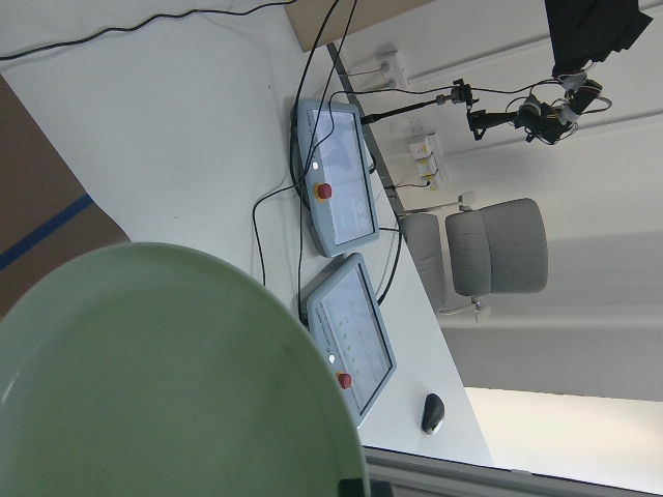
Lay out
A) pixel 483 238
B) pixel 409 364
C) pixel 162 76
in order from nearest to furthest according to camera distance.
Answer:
pixel 162 76, pixel 409 364, pixel 483 238

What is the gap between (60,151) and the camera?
53.8 centimetres

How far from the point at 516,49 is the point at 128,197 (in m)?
1.917

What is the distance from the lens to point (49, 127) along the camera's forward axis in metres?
0.529

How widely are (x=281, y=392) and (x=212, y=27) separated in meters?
0.689

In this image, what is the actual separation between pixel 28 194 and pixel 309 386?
33.2cm

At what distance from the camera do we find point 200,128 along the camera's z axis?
0.708 m

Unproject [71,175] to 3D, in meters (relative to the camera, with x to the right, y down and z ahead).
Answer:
(-0.236, -0.068, 0.437)

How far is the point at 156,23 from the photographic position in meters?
0.658

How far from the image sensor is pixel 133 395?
0.210 metres

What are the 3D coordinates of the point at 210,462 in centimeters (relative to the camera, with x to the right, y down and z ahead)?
(-5.2, 9.2, 20.8)

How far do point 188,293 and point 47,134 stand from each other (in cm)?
42.3

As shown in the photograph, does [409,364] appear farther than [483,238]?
No

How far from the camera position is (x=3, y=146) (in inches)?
15.44

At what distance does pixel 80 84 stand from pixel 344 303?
579 millimetres

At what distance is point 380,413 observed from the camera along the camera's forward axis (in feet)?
3.566

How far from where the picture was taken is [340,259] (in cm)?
99.0

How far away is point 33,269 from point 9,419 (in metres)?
0.249

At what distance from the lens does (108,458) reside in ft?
0.667

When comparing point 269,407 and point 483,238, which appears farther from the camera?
point 483,238

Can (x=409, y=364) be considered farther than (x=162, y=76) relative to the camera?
Yes

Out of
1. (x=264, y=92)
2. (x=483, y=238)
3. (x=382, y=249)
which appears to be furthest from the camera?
(x=483, y=238)

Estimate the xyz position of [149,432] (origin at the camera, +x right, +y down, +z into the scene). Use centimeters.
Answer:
(-7.9, 7.9, 20.8)
